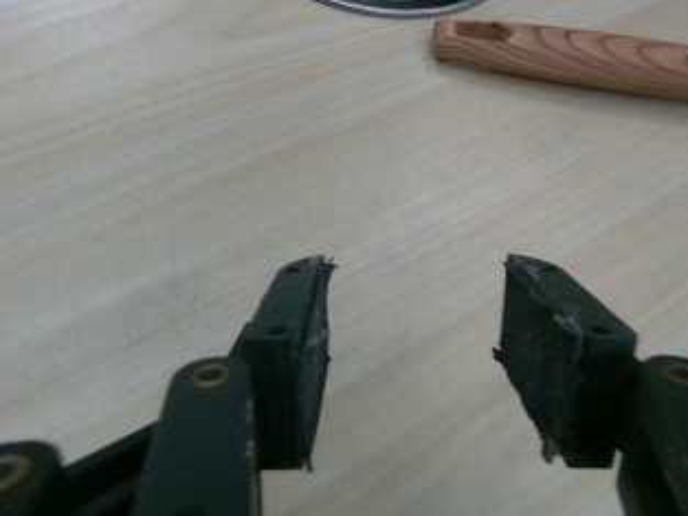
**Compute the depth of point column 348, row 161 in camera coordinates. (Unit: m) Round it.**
0.17 meters

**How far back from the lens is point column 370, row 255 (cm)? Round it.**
16 centimeters

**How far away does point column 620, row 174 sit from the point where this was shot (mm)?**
186 millimeters

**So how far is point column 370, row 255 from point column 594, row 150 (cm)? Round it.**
11 centimeters

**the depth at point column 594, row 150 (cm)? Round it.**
19 centimeters

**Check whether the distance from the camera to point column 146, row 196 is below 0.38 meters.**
Yes

